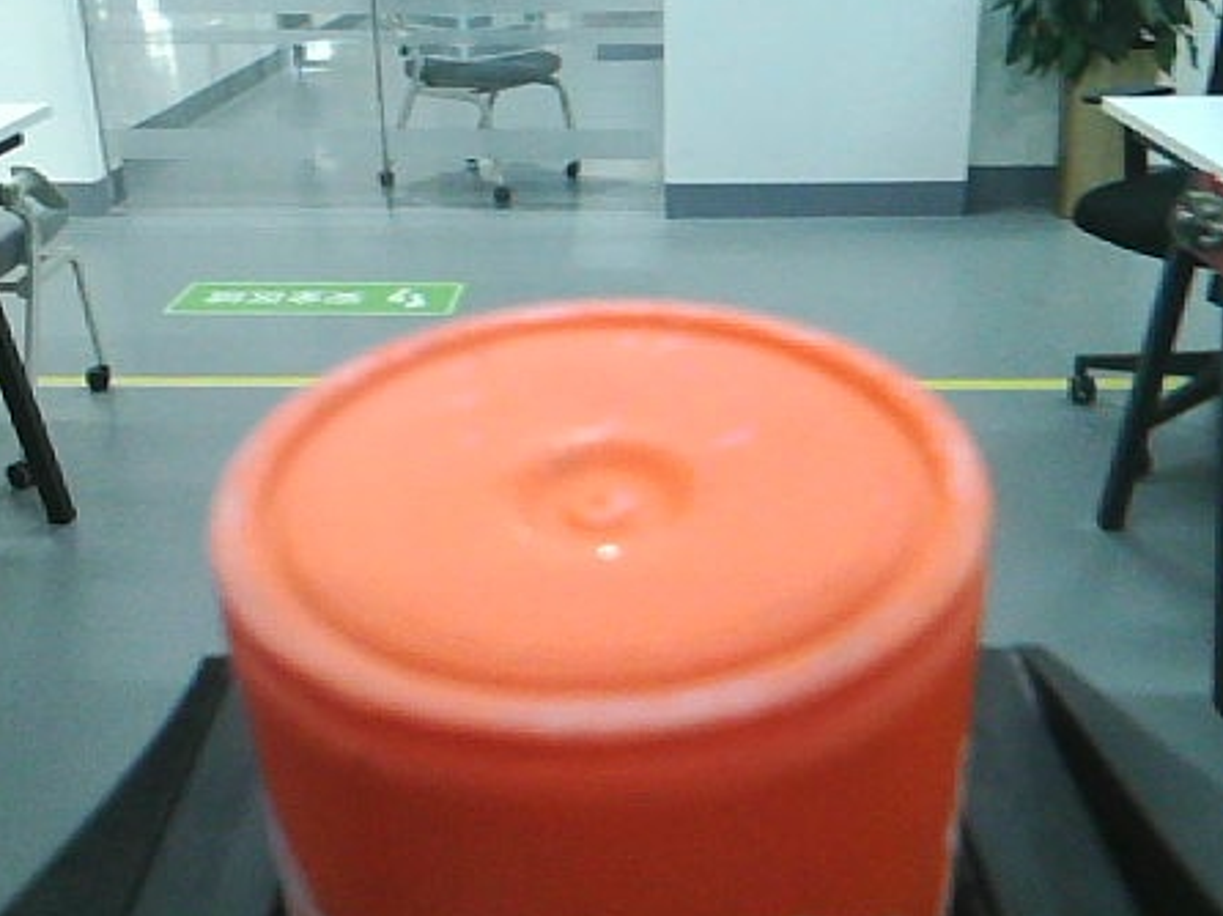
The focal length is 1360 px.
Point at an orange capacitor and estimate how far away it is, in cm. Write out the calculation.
Pixel: (607, 665)
Edges: (239, 688), (974, 688)
Span in the image = 974 - 239 = 735 px
True span ~ 4.1 cm
Distance from the camera = focal length * true span / span in the image = 1360 * 4.1 / 735 = 7.6 cm
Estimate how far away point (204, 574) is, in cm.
231.0
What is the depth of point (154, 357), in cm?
331.8
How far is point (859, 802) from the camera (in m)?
0.072
